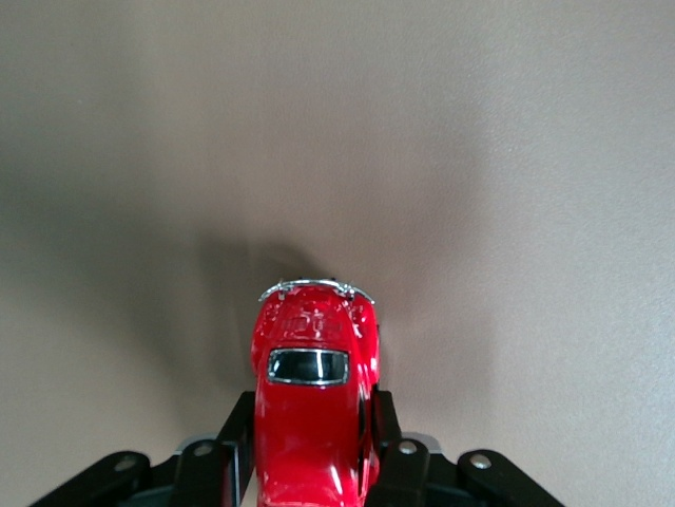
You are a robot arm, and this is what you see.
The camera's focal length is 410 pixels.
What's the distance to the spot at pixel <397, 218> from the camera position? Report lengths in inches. Looks like 5.7 inches.
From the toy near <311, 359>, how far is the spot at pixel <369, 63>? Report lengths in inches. Just about 3.8 inches.
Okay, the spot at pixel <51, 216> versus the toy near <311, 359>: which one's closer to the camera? Looks like the toy near <311, 359>.
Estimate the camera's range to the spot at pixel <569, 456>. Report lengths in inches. 6.1 inches.
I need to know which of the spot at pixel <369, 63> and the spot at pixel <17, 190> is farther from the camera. Looks like the spot at pixel <17, 190>.
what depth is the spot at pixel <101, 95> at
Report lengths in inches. Close to 6.0 inches.
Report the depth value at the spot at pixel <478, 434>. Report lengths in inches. That's 6.2 inches.
